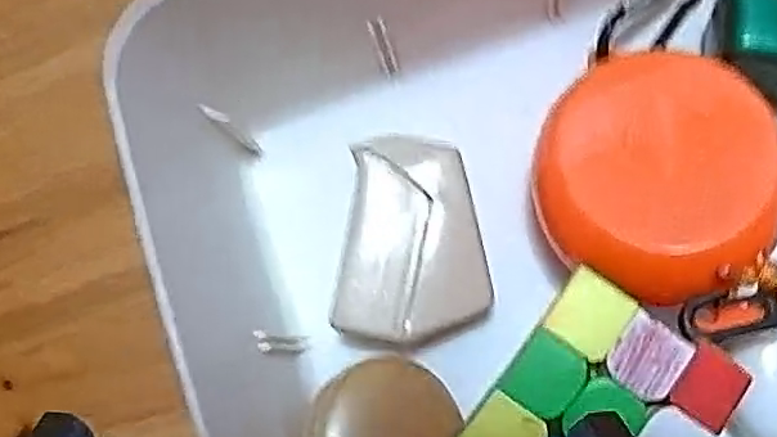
Horizontal centring requires the colour cube at pixel column 592, row 378 to move toward the left.
If the colour cube at pixel column 592, row 378 were picked up and set down at the beige case at pixel column 408, row 243, it would have traveled across the image to the left.
Which way the white tray at pixel column 193, row 185 moves to reach the beige case at pixel column 408, row 243, left or right in the image: right.
